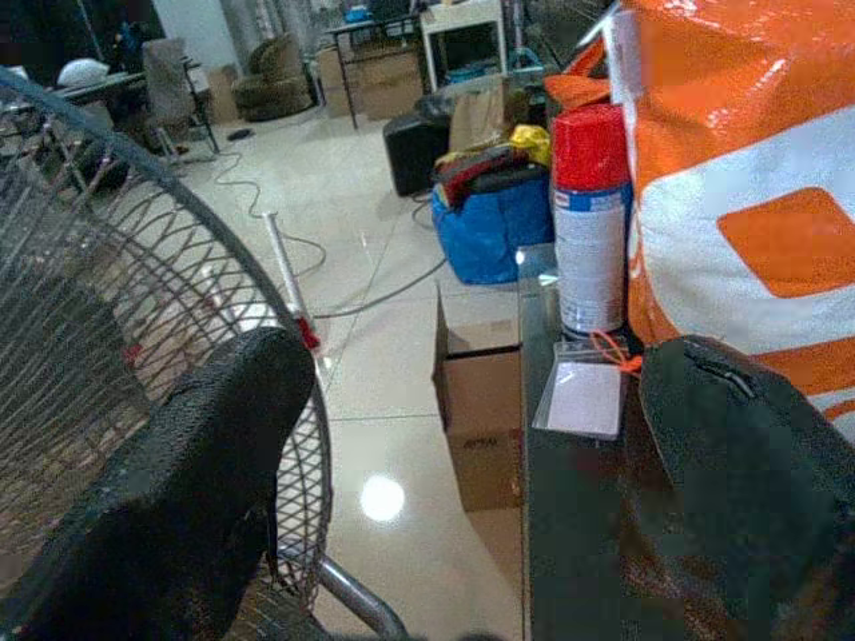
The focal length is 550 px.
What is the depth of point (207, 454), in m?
0.067
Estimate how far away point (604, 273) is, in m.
0.479
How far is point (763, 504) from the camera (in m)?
0.067
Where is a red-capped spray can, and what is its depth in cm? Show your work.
Pixel: (592, 186)
Endpoints: (590, 106), (594, 329)
Apparent span = sqrt((594 - 590)^2 + (329 - 106)^2) = 223 px
Actual span ≈ 19.7 cm
Distance from the camera = focal length * actual span / apparent span = 550 * 19.7 / 223 = 48.6 cm
